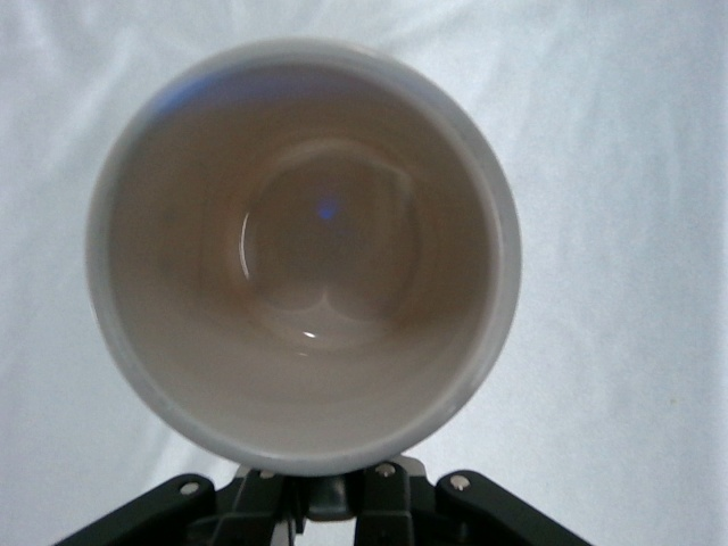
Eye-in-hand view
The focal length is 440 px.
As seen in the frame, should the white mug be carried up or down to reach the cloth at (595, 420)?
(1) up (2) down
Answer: (2) down
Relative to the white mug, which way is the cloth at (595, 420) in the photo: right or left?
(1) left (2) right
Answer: (2) right
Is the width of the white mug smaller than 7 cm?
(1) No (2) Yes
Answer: (1) No
